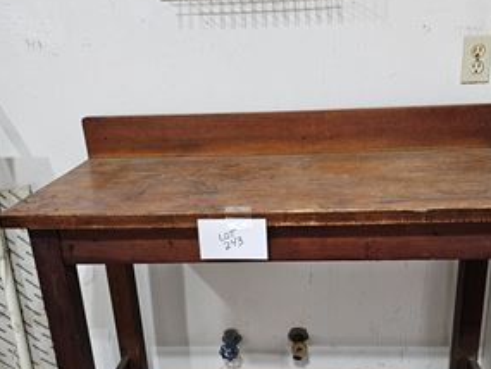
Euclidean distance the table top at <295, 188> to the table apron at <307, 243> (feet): 0.4
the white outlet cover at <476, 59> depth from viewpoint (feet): 5.0
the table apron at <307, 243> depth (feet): 4.0
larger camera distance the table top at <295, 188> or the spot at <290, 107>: spot at <290, 107>
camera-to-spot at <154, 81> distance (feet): 5.3
